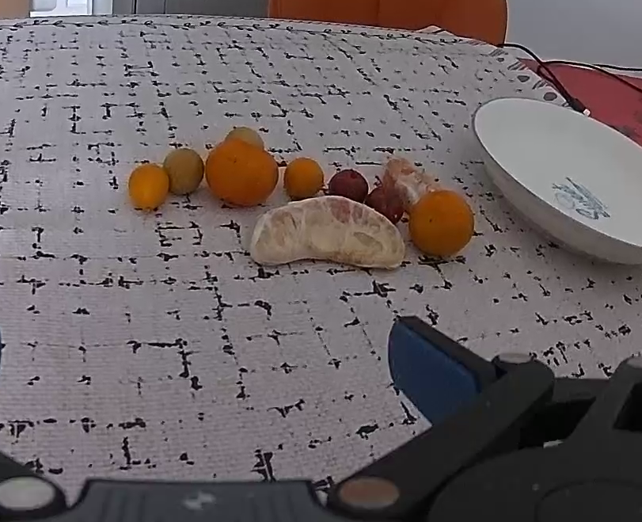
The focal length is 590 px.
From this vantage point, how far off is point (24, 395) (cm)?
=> Approx. 21.3 cm.
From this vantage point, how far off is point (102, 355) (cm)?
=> Approx. 24.2 cm.
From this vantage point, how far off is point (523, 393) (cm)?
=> Approx. 9.0 cm.
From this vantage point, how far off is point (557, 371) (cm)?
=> Approx. 29.5 cm.
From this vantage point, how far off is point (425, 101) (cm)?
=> Approx. 52.3 cm.
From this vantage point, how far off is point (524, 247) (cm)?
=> Approx. 37.9 cm.
